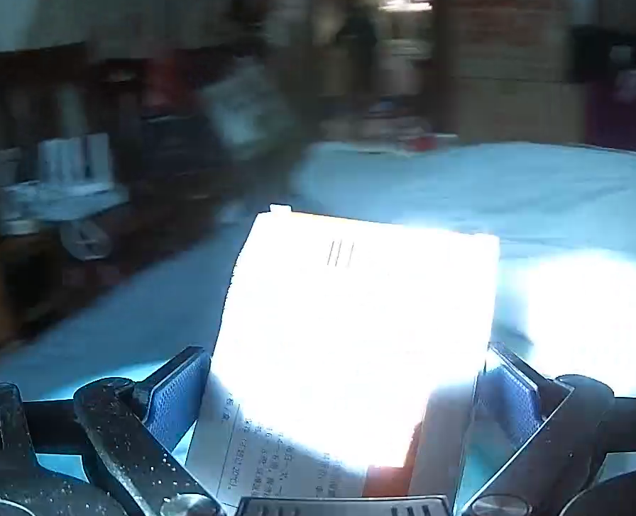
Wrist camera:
### Tell me the distance between the spot at x=139, y=212 and the pale blue cover at x=583, y=202. Measure in cm.
Roughly 127 centimetres

### The pale blue cover at x=583, y=202 — depth in cm?
Roughly 79 centimetres

### Give the depth of the spot at x=453, y=90 relative to the camera. Measure in cm.
Roughly 167 centimetres

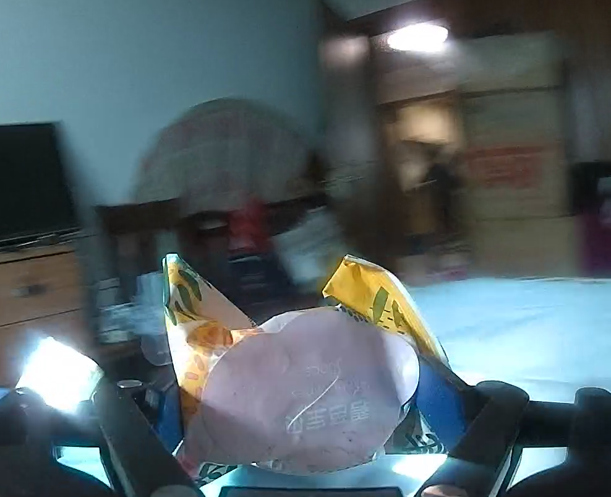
### Tell me the distance between the spot at x=610, y=150 and the spot at x=249, y=202. Measure in cm.
Roughly 178 centimetres

### The spot at x=138, y=158 — depth in cm?
Roughly 201 centimetres

### Give the depth of the spot at x=610, y=150 relative to the camera. Measure in cm.
Roughly 168 centimetres

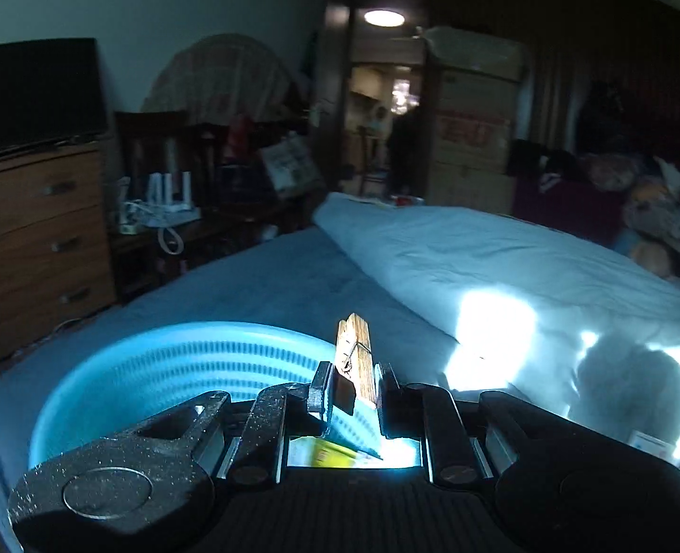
### Tell me the distance between the folded quilt at x=491, y=264 and the bed at x=278, y=288. Measure in cm.
Roughly 49 centimetres

### The light blue basket at x=160, y=364 — depth in cm?
Roughly 37 centimetres

### Give the depth of the folded quilt at x=491, y=264 relative to the camera. Measure in cm.
Roughly 78 centimetres

